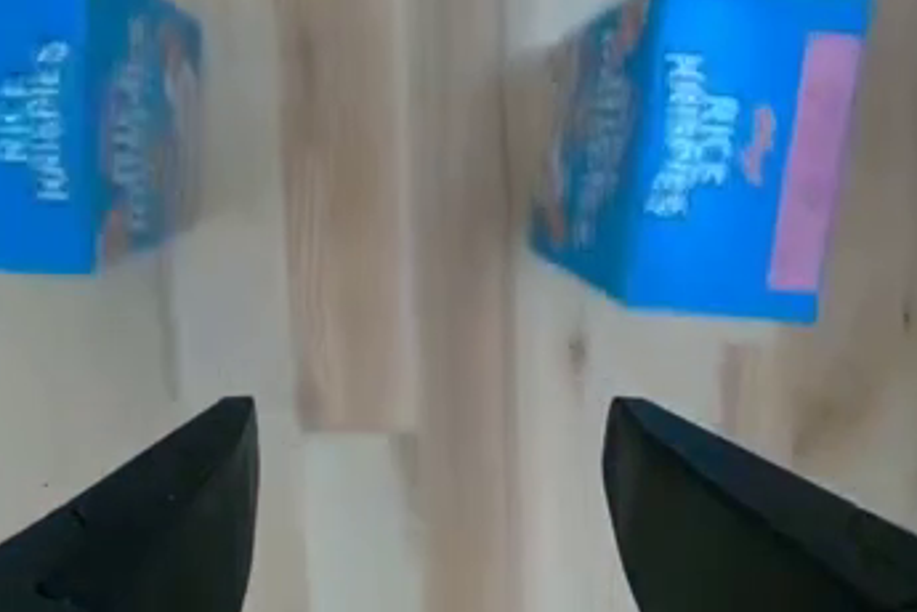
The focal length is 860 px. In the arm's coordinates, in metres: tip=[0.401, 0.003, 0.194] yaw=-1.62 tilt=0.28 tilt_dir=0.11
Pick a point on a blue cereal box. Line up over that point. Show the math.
Blue cereal box: at (708, 75)
Going straight down, the gripper lands at: (413, 295)
Offset right in the picture ~ 0.058 m
Offset up in the picture ~ 0.058 m
Picture right, in the arm's axes = (cos(yaw), sin(yaw)) = (cos(-1.62), sin(-1.62)) = (-0.049, -0.999)
Picture up, in the arm's axes = (-sin(yaw), cos(yaw)) = (0.999, -0.049)
Move = offset right * picture right + offset up * picture up = 0.058 * (-0.049, -0.999) + 0.058 * (0.999, -0.049) = (0.055, -0.061) m
Goal = tip + move = (0.401, 0.003) + (0.055, -0.061) = (0.456, -0.058) m
Length of the move = sqrt(0.055**2 + (-0.061)**2) = 0.082 m
Already lined up (within 0.02 m)? 0.082 >= 0.02, so no
